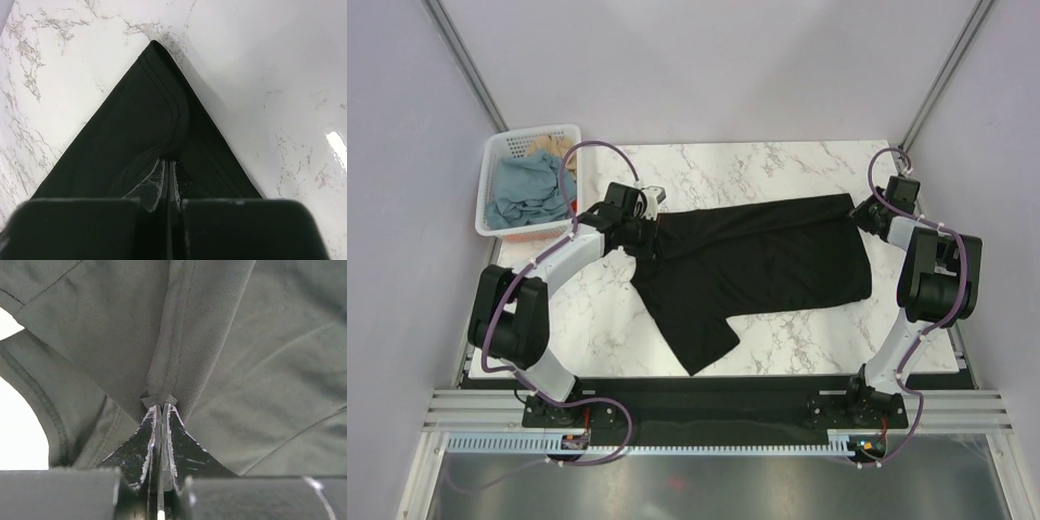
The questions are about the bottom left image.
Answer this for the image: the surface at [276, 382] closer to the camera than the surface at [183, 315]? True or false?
False.
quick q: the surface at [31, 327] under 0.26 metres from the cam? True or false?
True.
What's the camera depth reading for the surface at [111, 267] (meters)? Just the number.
0.193
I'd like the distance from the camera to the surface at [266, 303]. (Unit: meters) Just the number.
0.233
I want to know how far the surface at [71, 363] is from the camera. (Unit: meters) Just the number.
0.204
